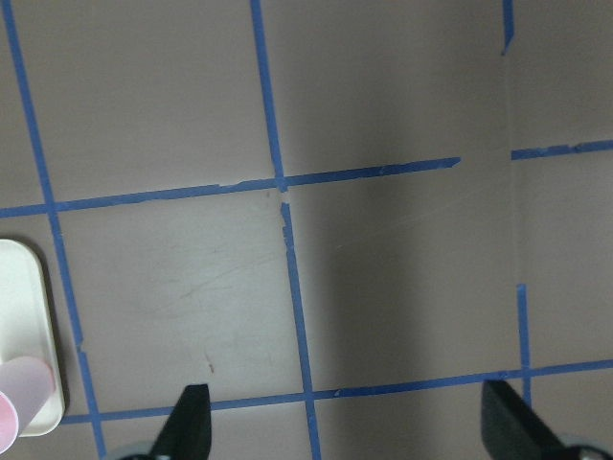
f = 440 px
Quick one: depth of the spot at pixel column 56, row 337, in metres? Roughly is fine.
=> 0.48 metres
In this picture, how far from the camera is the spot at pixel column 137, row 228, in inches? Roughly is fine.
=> 18 inches
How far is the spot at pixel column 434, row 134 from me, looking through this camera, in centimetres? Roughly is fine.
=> 45 centimetres
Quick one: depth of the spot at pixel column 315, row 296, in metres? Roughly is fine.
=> 0.48 metres
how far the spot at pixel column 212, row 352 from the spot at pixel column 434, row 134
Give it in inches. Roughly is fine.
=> 13 inches
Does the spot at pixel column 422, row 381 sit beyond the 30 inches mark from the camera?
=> no
